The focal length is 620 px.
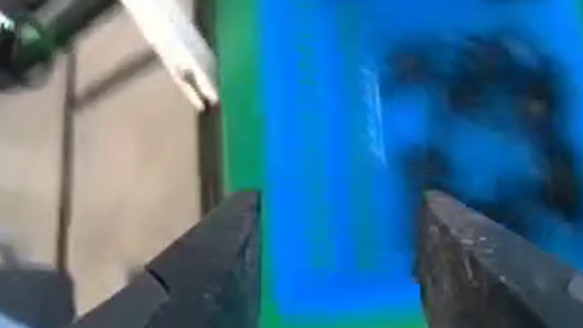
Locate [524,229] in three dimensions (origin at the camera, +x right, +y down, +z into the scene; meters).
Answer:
(0.081, 0.023, 0.218)

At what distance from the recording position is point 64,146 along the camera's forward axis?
2246 mm

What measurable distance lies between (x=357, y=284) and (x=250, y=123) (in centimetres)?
13.9

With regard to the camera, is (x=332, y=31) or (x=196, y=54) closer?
(x=332, y=31)

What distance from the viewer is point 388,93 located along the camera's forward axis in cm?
27.0

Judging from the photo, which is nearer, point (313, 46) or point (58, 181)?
point (313, 46)

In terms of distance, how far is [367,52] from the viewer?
0.281 meters

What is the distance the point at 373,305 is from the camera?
0.643 feet

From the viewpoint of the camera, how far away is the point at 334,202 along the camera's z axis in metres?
0.254

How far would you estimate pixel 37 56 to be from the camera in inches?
20.48

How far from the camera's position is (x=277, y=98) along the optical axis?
9.70 inches

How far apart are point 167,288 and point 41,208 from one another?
7.810 feet

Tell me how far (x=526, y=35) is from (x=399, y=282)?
10.8cm

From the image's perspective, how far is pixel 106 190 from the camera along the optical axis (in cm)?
199.0

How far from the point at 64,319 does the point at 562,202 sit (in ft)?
3.384

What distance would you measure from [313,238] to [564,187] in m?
0.091

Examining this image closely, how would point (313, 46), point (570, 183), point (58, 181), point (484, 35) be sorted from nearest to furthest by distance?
1. point (570, 183)
2. point (484, 35)
3. point (313, 46)
4. point (58, 181)

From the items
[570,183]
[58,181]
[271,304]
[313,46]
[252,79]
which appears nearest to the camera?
[570,183]

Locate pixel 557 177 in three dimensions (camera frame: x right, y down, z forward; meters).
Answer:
(0.090, 0.004, 0.211)

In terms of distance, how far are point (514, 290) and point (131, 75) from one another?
2.061m

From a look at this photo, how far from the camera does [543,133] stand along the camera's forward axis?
0.219 m

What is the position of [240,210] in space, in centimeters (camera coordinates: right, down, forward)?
(-0.8, 0.7, 9.5)

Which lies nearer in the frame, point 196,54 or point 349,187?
point 349,187
